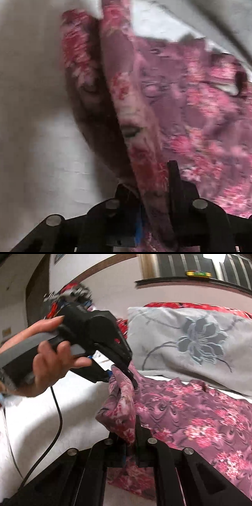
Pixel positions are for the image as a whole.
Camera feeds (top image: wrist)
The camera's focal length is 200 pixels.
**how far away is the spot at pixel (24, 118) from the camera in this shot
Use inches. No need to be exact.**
6

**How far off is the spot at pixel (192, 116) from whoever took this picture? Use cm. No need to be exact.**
19

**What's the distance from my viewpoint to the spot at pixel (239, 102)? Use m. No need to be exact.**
0.23

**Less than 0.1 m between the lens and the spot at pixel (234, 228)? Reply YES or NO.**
YES

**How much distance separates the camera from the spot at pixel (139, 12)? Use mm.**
208

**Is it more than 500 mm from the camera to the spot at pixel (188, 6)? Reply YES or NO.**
NO

